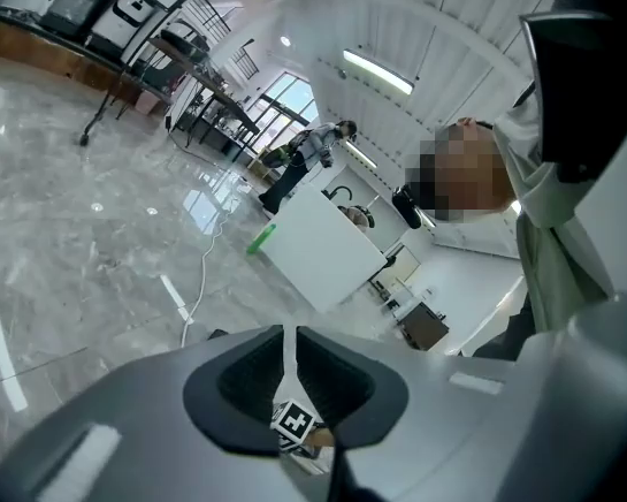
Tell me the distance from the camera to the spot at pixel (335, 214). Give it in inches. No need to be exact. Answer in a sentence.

The z-distance from the camera to the spot at pixel (335, 214) is 39 in.

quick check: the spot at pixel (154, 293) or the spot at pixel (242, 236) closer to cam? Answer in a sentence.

The nearer to the camera, of the spot at pixel (154, 293) and the spot at pixel (242, 236), is the spot at pixel (154, 293).

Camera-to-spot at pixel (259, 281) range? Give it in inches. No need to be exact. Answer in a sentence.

As far as I can tell, the spot at pixel (259, 281) is 33 in from the camera.

